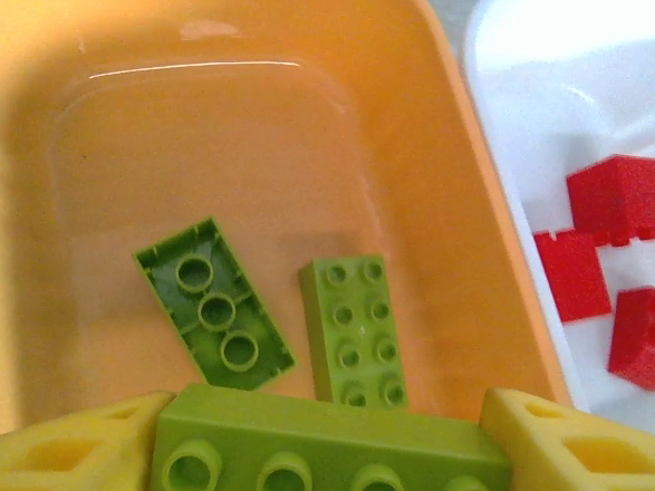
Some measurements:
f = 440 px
Prompt: What's the as-the-crow-flies distance from the long lime green lego at pixel (330, 434) to pixel (28, 393)?
A. 97 millimeters B. 154 millimeters
Response: A

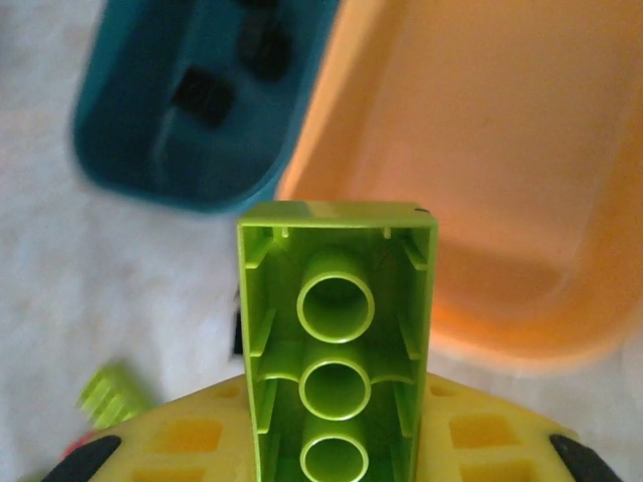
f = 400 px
Prompt: What's the as-the-crow-flies distance from the lime brick at pixel (338, 331) to pixel (250, 419)?
A. 22 millimeters B. 74 millimeters C. 40 millimeters
Response: A

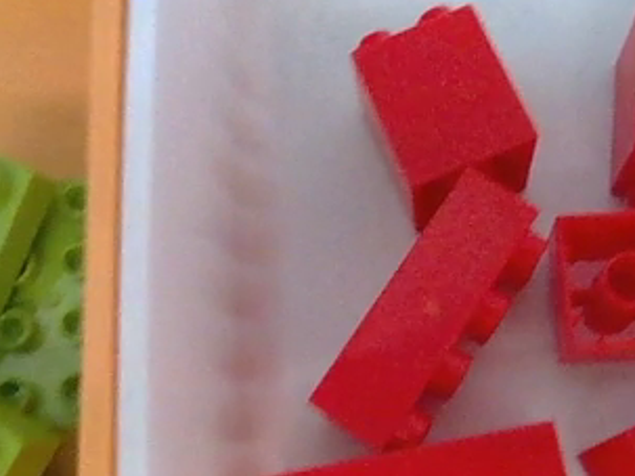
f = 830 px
Prompt: What's the as-the-crow-flies distance from the white tub at pixel (221, 76) to pixel (309, 267)?
A. 54 millimeters B. 25 millimeters C. 116 millimeters D. 249 millimeters
Response: A

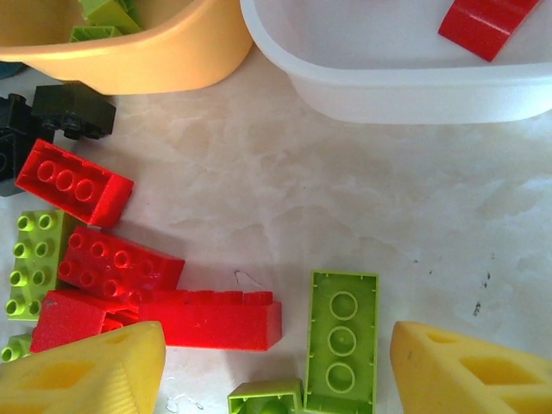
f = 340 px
Prompt: What's the as-the-crow-flies distance from the red brick at pixel (211, 319) to the upturned green brick at pixel (343, 336)?
A. 105 millimeters B. 61 millimeters
Response: B

